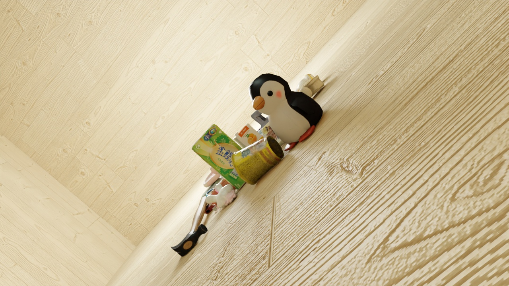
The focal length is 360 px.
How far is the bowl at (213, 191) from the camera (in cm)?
146.5
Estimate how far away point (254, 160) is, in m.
0.875
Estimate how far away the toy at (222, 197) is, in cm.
108.1
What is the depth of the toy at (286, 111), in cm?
90.6
